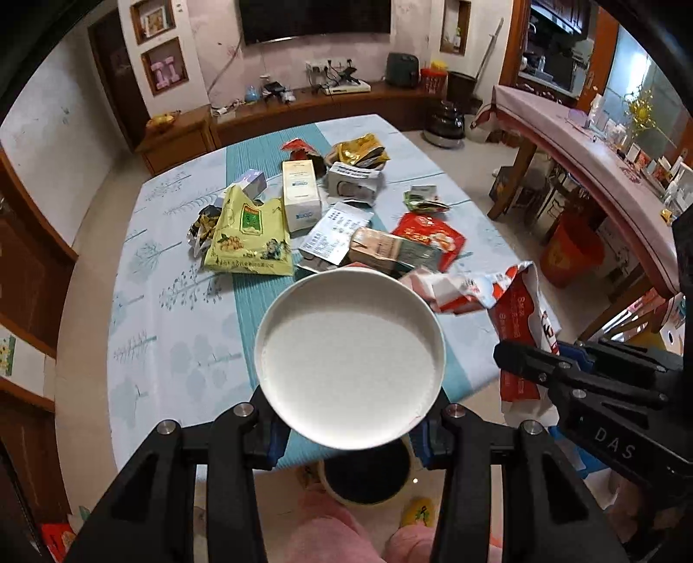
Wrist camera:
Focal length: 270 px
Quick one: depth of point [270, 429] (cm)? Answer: Maybe 7.1 centimetres.
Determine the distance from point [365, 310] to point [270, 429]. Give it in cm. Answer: Roughly 4.7 centimetres.
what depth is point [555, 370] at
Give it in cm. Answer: About 9.1 centimetres.
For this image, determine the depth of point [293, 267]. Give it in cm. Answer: Around 34.4 centimetres.
